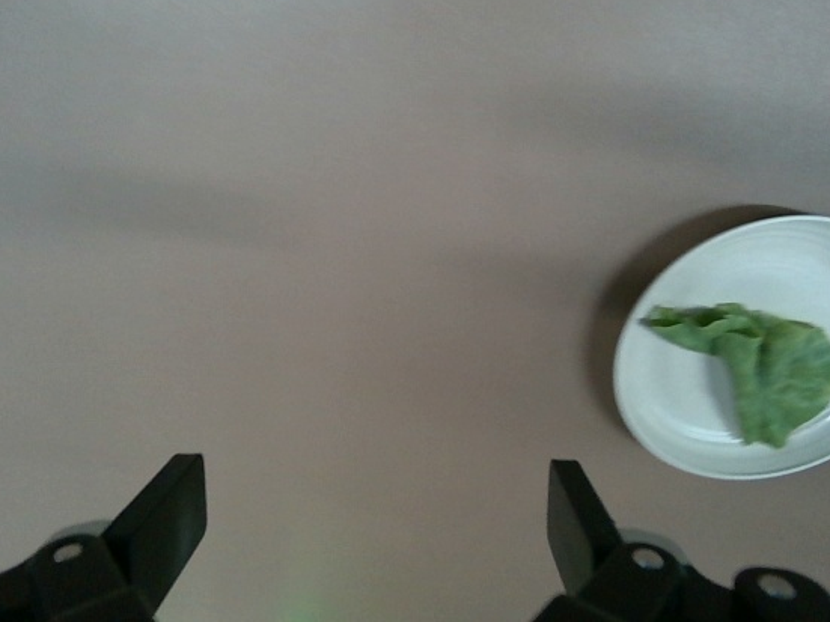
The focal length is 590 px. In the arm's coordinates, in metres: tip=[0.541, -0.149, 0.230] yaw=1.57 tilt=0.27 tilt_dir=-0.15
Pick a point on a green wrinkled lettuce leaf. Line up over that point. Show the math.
Green wrinkled lettuce leaf: at (782, 362)
Going straight down, the gripper lands at: (411, 238)
Error right in the picture ≈ 0.246 m
Error up in the picture ≈ -0.082 m
Picture right, in the arm's axes = (cos(yaw), sin(yaw)) = (cos(1.57), sin(1.57)) = (0.001, 1.000)
Picture up, in the arm's axes = (-sin(yaw), cos(yaw)) = (-1.000, 0.001)
Move = error right × picture right + error up × picture up = 0.246 × (0.001, 1.000) + (-0.082) × (-1.000, 0.001) = (0.082, 0.246) m
Goal = tip + move = (0.541, -0.149) + (0.082, 0.246) = (0.623, 0.097) m
Length of the move = √(0.082² + 0.246²) = 0.259 m
Lined up to begin with (within 0.02 m)? 0.259 ≥ 0.02, so no
